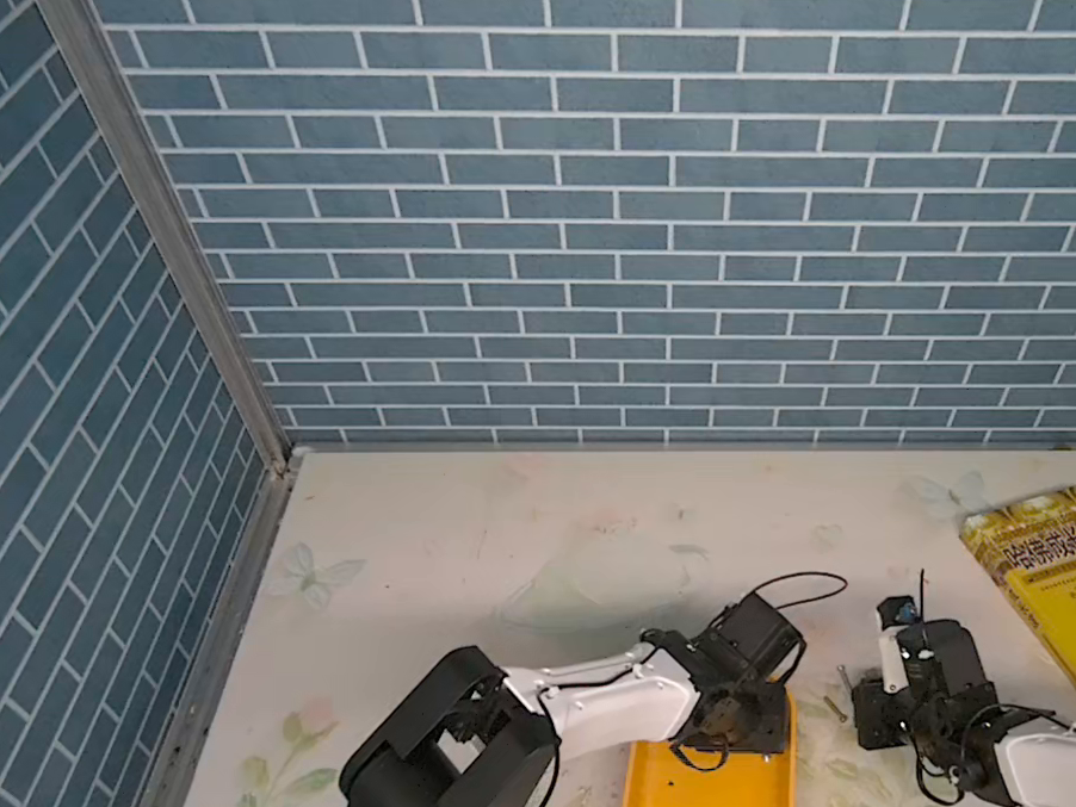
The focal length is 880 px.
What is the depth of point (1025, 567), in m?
1.065
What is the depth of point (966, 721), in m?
0.748
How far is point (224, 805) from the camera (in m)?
0.907
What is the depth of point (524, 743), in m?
0.508
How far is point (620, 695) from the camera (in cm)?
60.9
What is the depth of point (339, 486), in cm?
119.0
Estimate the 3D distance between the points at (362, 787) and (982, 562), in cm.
82.1
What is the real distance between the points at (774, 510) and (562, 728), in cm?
68.0
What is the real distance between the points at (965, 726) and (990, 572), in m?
0.391
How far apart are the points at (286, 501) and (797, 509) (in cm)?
68.4
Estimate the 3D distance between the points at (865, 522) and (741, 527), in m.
0.164
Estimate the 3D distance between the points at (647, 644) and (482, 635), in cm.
40.2
